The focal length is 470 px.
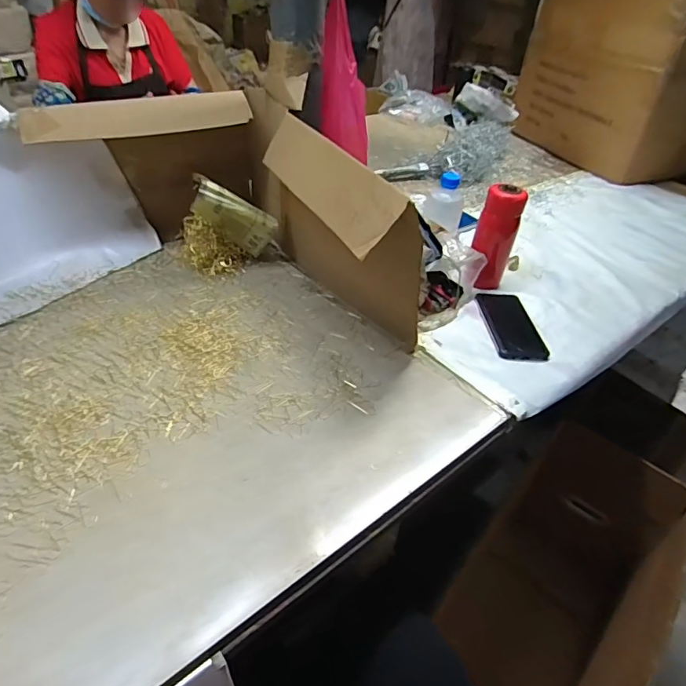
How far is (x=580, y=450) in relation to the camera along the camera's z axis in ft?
3.667

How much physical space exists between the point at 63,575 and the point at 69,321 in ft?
1.385

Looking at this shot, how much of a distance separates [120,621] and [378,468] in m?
0.296

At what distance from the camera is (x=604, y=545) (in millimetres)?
1127

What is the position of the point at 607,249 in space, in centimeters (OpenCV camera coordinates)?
(62.4, -21.9, 111.2)

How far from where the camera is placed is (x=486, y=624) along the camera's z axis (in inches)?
53.28

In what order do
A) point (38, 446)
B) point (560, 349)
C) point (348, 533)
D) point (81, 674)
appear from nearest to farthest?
1. point (81, 674)
2. point (348, 533)
3. point (38, 446)
4. point (560, 349)

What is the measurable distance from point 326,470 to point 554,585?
990mm

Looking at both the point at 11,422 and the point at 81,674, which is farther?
the point at 11,422

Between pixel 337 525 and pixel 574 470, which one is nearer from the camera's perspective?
pixel 337 525

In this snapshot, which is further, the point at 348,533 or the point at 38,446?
the point at 38,446

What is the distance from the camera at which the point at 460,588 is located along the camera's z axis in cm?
139.8

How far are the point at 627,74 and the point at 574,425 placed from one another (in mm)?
920

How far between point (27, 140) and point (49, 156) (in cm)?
9.8

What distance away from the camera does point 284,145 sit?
0.737 meters

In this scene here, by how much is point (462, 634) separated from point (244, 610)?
3.951 feet

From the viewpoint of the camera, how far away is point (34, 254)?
83.8 cm

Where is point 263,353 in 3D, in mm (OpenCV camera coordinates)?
(-119, 16, 699)

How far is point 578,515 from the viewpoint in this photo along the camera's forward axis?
116.2 cm

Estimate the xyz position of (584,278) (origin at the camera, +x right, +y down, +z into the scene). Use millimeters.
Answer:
(491, -131, 959)

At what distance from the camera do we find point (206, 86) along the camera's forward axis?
2.509 meters

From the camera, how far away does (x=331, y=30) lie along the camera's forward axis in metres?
0.810

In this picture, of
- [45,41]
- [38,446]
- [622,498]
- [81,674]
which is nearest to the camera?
[81,674]
